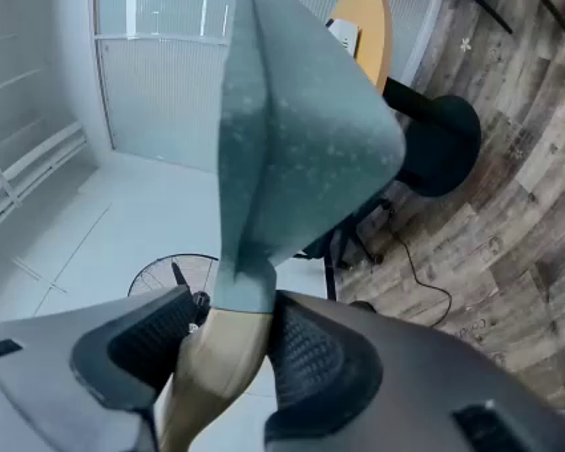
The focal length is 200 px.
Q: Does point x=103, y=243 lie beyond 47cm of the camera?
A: Yes.
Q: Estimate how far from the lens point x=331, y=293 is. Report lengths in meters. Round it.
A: 1.57m.
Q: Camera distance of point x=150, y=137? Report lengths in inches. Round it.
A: 53in.
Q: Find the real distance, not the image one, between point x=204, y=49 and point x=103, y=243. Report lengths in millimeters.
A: 1548mm.
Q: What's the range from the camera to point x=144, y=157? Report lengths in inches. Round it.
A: 59in.
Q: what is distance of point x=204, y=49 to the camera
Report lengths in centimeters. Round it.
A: 89cm.
